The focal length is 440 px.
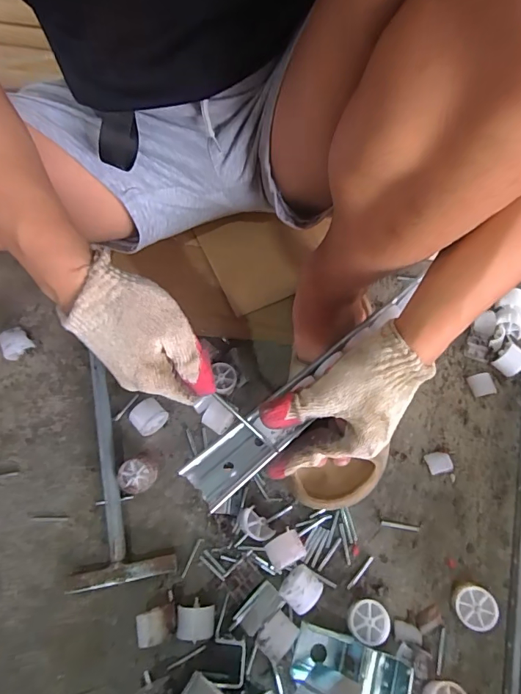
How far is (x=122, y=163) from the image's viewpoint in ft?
1.346

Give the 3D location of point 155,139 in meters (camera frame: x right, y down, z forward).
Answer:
(-0.102, -0.202, 0.425)

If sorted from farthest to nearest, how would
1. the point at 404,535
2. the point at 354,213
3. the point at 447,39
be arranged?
the point at 404,535 → the point at 354,213 → the point at 447,39

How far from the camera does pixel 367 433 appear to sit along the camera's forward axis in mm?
342

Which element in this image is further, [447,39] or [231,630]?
[231,630]

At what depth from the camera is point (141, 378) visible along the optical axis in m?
0.338

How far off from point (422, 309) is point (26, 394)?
437 mm

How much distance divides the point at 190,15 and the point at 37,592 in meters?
0.517

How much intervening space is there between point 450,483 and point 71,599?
397 millimetres

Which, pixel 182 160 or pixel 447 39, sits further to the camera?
pixel 182 160

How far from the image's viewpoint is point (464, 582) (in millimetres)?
423

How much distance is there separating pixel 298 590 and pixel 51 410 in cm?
32.2

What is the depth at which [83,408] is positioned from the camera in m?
0.493

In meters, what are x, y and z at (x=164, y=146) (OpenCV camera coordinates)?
(-0.094, -0.195, 0.426)

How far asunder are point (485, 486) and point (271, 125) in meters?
0.416

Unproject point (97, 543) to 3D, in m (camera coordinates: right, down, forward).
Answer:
(-0.162, 0.196, 0.435)

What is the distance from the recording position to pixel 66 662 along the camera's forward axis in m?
0.399

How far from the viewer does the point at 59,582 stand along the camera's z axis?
0.421 metres

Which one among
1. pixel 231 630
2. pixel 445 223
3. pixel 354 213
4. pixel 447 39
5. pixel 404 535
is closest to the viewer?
pixel 447 39

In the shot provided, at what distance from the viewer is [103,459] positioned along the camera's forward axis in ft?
1.479

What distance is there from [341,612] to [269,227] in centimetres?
43.9

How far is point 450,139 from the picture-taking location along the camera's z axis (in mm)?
212
